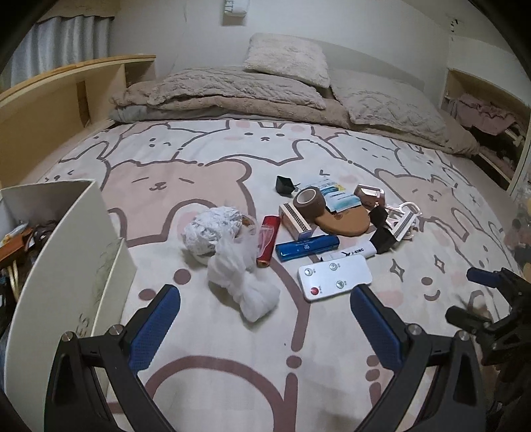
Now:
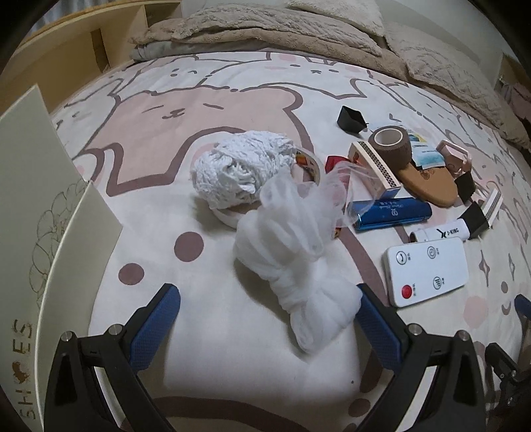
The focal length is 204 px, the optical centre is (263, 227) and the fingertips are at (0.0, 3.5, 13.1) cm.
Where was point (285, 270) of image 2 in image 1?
[231, 280]
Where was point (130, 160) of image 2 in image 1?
[132, 223]
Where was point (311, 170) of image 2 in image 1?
[252, 228]
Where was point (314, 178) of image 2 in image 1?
[253, 232]
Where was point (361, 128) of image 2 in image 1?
[292, 190]
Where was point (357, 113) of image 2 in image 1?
[288, 179]
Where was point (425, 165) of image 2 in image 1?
[339, 209]
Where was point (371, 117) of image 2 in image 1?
[303, 176]
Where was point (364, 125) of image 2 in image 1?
[294, 187]
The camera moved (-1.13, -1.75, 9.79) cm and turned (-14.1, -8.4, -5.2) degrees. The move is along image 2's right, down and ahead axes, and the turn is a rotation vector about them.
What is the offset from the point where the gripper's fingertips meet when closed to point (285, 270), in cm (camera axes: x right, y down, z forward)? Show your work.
Same point in image 1: (231, 280)
Lens distortion: small
Without the rotation = (231, 280) rotated by (14.1, 8.4, 5.2) degrees = (260, 227)
Disparity in y = 227 - 270 = -43 px
Pixels from centre = 227 - 227 = 0 px
Depth = (focal length * move down - pixels from centre * move ahead) / disparity = (204 * (-1.75) - 0 * 9.79) / (-43) = (-357 - 0) / (-43) = -357 / (-43) = 8.3 cm
Right of the camera = (x - centre x) * depth / focal length = (285 - 263) * 8.3 / 204 = 0.9 cm
Down from the camera = (y - centre y) * depth / focal length = (270 - 227) * 8.3 / 204 = 1.7 cm
Offset = (right, down, depth) - fingertips = (0.9, 1.7, 8.3) - (0.0, 3.5, 13.1) = (0.9, -1.8, -4.8) cm
Would closing now pinch that exact spot? no
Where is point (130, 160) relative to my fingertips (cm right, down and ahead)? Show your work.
Same point in image 1: (132, 223)
Lens distortion: large, but it mostly cancels out here
Without the rotation = (132, 223) rotated by (14.1, 8.4, 5.2) degrees = (170, 164)
Disparity in x = 170 - 130 = 40 px
Pixels from centre = 170 - 263 = -93 px
Depth = (focal length * move right - pixels from centre * move ahead) / disparity = (204 * (-1.13) - (-93) * 9.79) / 40 = (-230.52 - (-910.47)) / 40 = 679.95 / 40 = 17.0 cm
Right of the camera ~ -13.8 cm
Down from the camera ~ -7.0 cm
Offset = (right, down, depth) - fingertips = (-13.8, -7.0, 17.0) - (0.0, 3.5, 13.1) = (-13.8, -10.5, 3.9) cm
Would closing now pinch that exact spot? no
